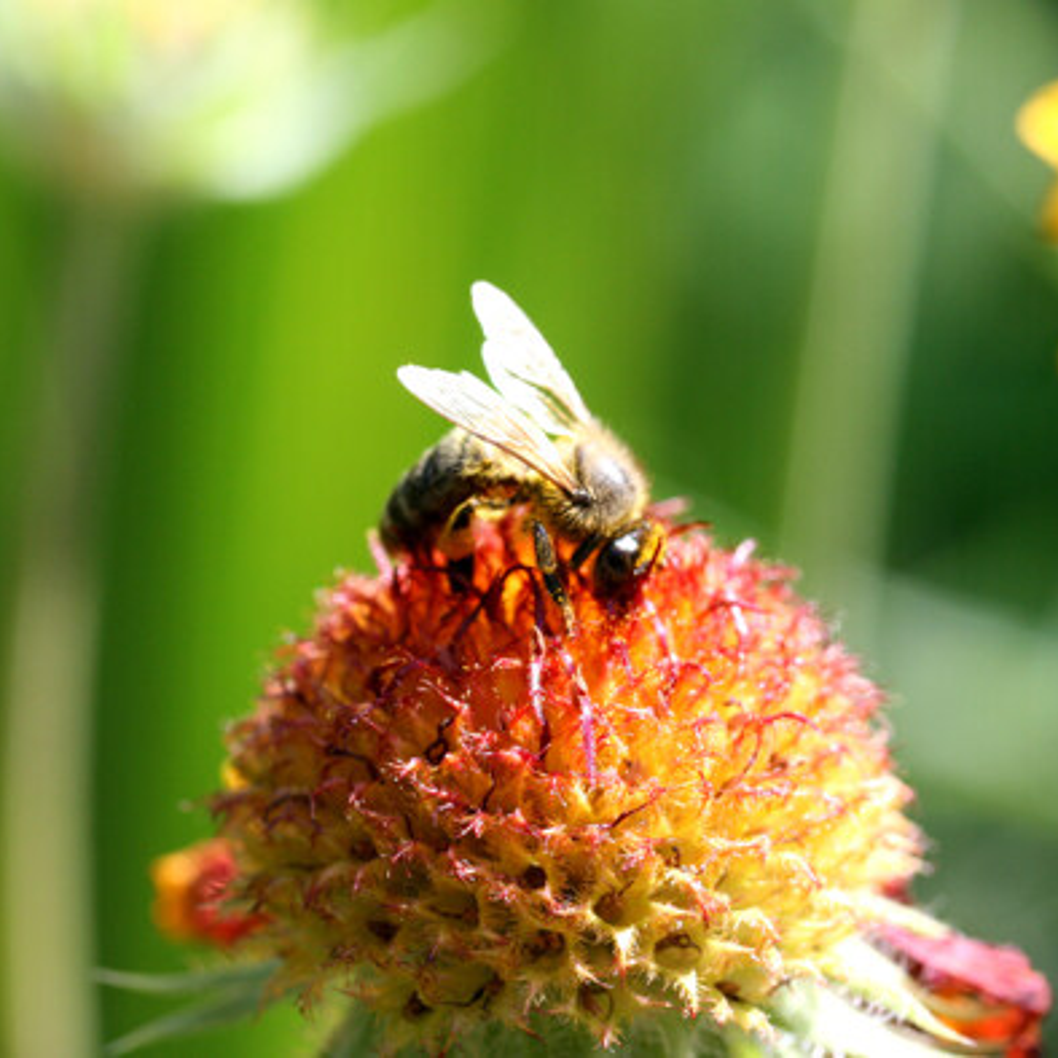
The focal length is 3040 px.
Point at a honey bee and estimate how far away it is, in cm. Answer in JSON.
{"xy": [522, 465], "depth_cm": 13.1}
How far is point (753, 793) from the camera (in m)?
0.125
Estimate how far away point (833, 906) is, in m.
0.126
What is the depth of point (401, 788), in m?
0.124
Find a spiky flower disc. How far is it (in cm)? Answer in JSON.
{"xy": [565, 798], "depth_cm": 12.3}
